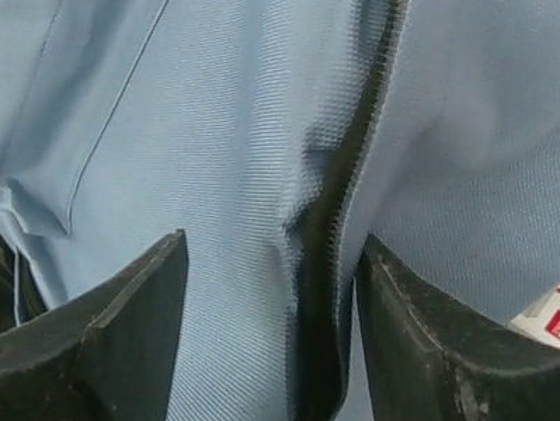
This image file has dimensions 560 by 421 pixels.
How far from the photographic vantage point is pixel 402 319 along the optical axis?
0.307 feet

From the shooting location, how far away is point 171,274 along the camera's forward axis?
130mm

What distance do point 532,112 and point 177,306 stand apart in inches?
4.11

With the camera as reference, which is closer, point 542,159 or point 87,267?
point 542,159

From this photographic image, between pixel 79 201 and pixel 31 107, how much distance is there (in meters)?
0.05

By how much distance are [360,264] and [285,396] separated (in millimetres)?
43

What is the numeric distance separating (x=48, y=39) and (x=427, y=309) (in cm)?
20.1

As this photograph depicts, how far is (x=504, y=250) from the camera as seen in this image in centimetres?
15.7

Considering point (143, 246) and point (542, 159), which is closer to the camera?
point (542, 159)

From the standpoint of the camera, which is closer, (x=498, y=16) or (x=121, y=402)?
(x=121, y=402)

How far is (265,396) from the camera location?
0.493 feet

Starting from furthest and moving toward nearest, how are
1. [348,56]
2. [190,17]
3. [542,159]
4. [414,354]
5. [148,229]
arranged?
[148,229] > [190,17] > [542,159] > [348,56] > [414,354]

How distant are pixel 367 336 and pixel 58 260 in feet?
0.70

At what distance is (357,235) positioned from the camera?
13.4 cm

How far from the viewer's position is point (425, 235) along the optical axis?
0.492ft

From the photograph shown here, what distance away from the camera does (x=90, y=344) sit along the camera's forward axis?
0.270 feet

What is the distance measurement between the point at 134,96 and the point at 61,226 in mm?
94

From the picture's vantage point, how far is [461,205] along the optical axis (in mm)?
150

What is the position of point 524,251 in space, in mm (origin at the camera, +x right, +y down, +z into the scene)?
(71, 12, 158)

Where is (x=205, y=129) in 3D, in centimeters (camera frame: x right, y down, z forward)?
(-2.8, -3.0, 20.6)

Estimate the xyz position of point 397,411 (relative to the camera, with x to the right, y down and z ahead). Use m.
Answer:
(0.021, 0.036, 0.100)

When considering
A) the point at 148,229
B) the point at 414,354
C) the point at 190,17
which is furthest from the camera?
the point at 148,229

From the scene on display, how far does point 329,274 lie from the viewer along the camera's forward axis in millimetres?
139
